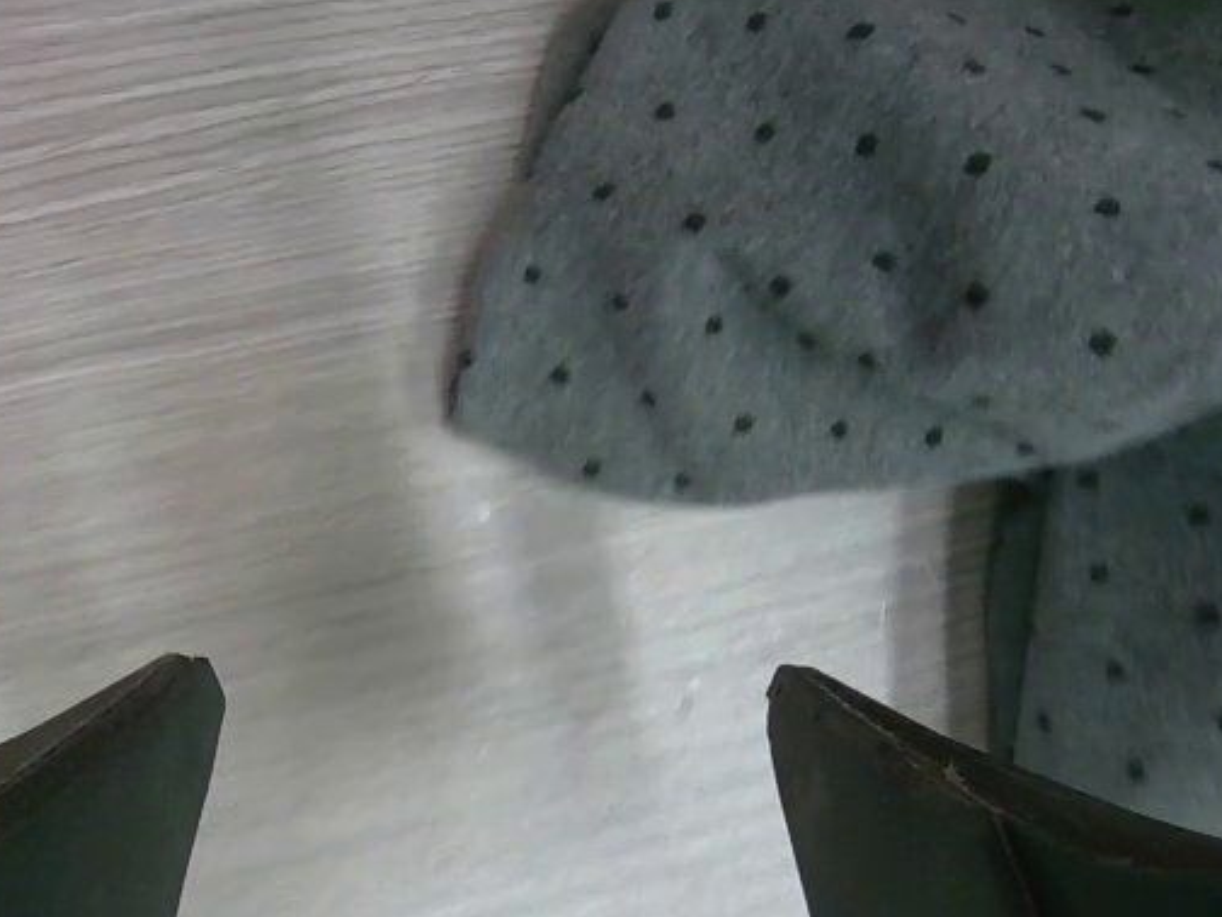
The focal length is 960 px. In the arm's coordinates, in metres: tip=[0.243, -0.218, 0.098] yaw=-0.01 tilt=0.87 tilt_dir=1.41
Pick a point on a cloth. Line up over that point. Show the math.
Cloth: at (835, 236)
Where the gripper would land: (433, 643)
Error right in the image ≈ 0.084 m
Error up in the image ≈ 0.091 m
Image right, in the arm's axes = (cos(yaw), sin(yaw)) = (cos(-0.01), sin(-0.01)) = (1.000, -0.010)
Image up, in the arm's axes = (-sin(yaw), cos(yaw)) = (0.010, 1.000)
Move = error right × image right + error up × image up = 0.084 × (1.000, -0.010) + 0.091 × (0.010, 1.000) = (0.085, 0.090) m
Goal = tip + move = (0.243, -0.218) + (0.085, 0.090) = (0.328, -0.128) m
Length of the move = √(0.085² + 0.090²) = 0.124 m
Already lined up (within 0.02 m)? 0.124 ≥ 0.02, so no
